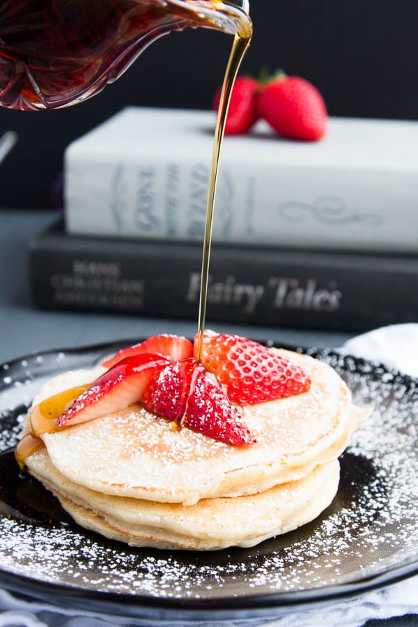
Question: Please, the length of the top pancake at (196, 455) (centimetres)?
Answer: 10.1 cm.

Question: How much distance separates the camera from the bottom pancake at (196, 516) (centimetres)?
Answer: 41.0 cm.

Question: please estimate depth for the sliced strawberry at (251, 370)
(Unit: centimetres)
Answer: 44.8 cm.

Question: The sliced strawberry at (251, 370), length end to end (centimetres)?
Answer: 4.3 cm.

